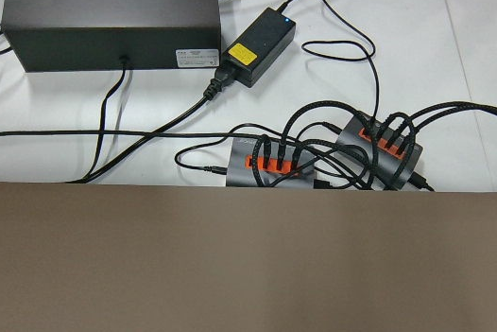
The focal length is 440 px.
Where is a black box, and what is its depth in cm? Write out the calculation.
Location: (62, 22)
Opposite edges: (2, 23), (219, 23)
Apparent size = 219 - 2 = 217 px
Real size: about 21.1 cm
Distance from the camera = focal length * real size / apparent size = 440 * 21.1 / 217 = 42.8 cm
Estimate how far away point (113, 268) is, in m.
0.346
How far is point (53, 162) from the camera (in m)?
0.442
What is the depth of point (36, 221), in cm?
35.3
